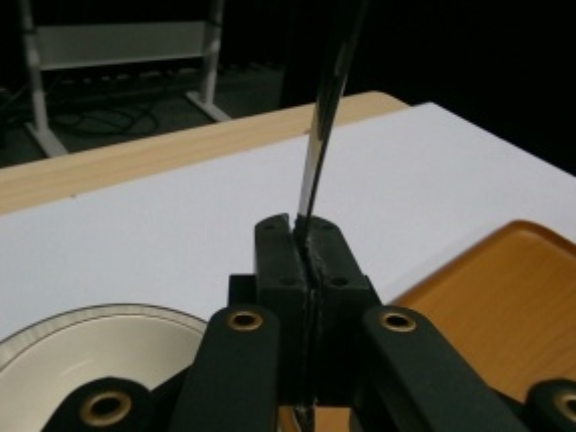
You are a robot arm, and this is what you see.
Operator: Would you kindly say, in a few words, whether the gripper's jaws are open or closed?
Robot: Closed, on a thin shiny object
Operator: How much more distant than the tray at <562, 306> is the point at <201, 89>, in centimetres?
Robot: 156.8 centimetres
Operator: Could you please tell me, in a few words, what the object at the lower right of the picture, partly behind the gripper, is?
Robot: A brown wooden tray
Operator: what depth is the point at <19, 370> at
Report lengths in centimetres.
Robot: 17.3 centimetres
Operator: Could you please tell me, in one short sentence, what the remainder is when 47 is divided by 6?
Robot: The remainder is 5.
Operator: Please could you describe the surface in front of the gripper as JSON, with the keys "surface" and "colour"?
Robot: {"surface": "table top", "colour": "white"}
